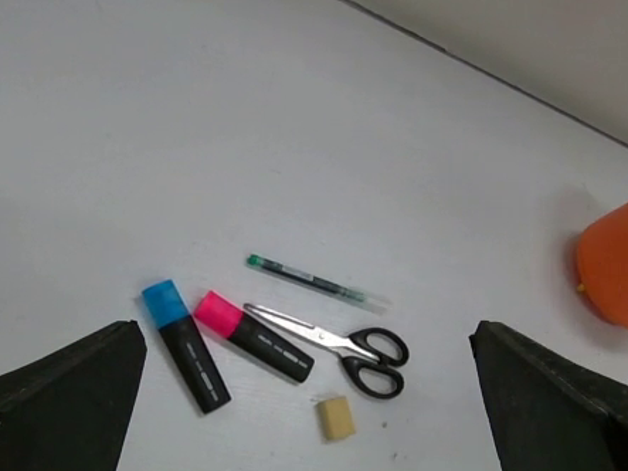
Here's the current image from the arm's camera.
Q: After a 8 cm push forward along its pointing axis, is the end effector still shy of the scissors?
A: yep
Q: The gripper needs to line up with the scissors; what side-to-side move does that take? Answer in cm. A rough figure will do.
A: 4 cm right
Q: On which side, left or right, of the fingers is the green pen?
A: right
